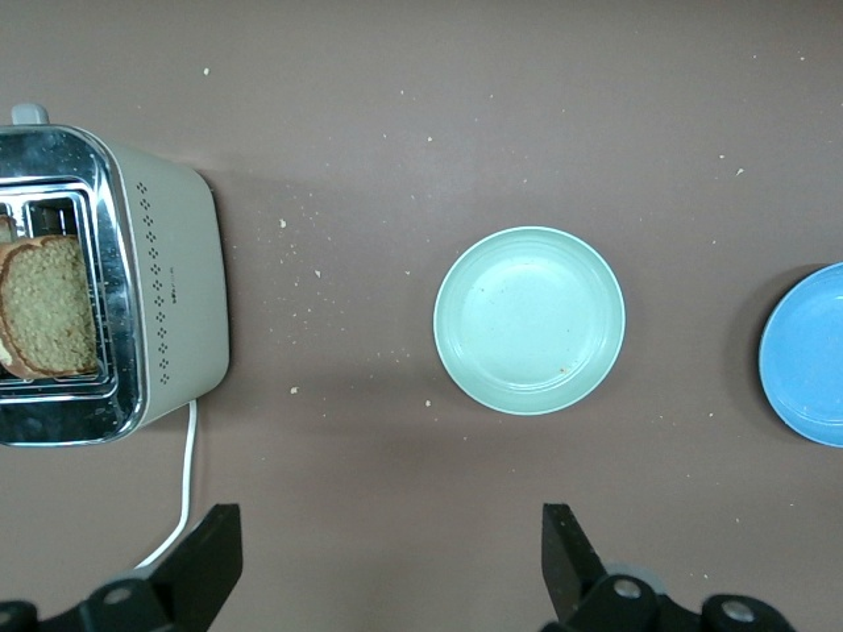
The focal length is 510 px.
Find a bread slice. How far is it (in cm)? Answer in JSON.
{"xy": [48, 335], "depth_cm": 37.3}
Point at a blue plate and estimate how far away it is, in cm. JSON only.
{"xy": [800, 358], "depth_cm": 53.8}
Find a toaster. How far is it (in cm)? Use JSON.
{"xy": [138, 211], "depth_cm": 40.2}
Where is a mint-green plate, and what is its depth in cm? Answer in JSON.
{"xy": [528, 315], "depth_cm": 54.5}
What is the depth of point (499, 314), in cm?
54.7
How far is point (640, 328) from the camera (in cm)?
54.8
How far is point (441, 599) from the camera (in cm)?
59.7
